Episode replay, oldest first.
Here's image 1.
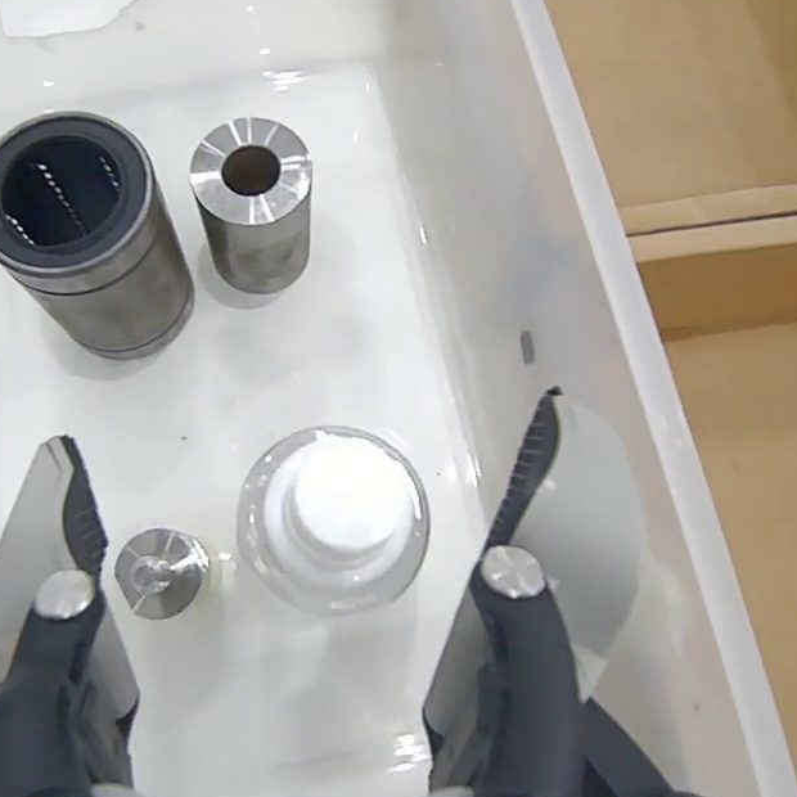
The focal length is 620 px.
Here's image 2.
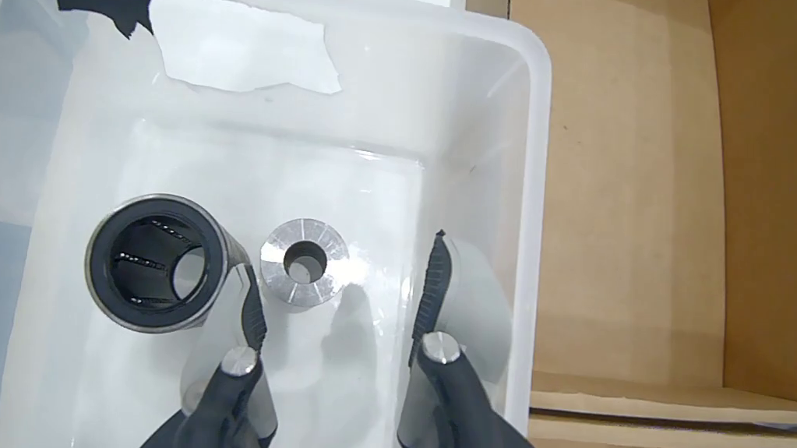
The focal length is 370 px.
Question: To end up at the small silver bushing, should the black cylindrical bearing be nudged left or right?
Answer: right

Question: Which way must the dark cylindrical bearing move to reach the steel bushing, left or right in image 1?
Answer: right

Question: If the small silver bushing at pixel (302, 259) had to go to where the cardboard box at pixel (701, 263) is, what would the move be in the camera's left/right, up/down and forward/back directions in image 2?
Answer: right 257mm, down 1mm, forward 59mm

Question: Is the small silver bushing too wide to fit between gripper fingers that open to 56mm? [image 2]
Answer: no

